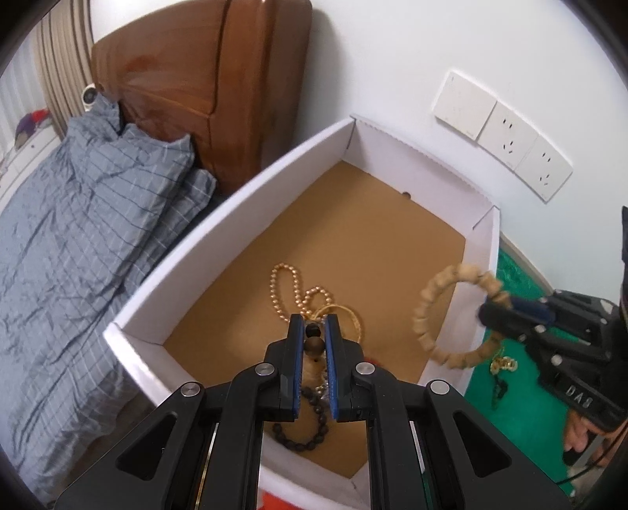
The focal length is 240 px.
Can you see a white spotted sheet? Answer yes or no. No.
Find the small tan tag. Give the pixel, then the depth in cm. Small tan tag not visible.
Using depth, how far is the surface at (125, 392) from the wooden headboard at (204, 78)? Approximately 87 cm.
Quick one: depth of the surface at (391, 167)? Approximately 41 cm.
